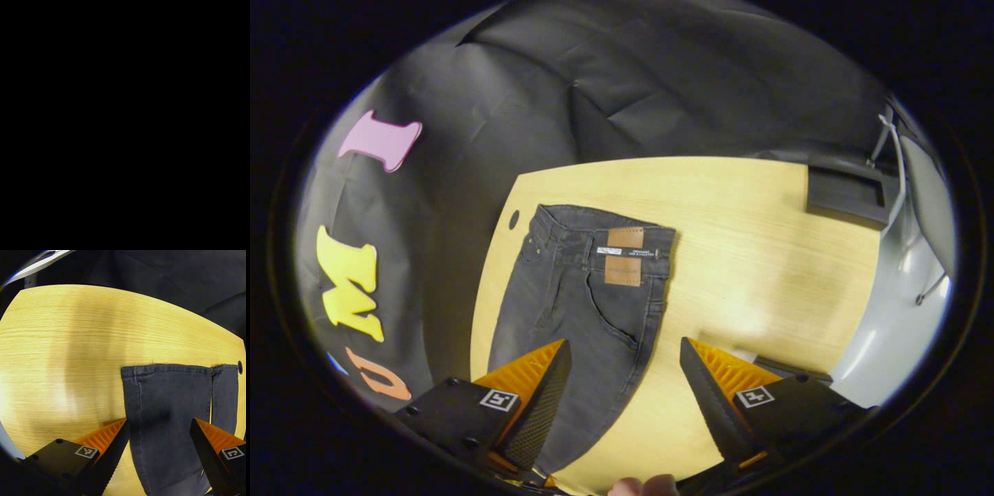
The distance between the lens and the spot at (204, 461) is 6.7 centimetres.
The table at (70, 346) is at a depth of 14.4 centimetres.
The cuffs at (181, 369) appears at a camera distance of 19.9 centimetres.
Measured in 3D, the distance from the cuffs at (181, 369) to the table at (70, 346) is 17.6 centimetres.
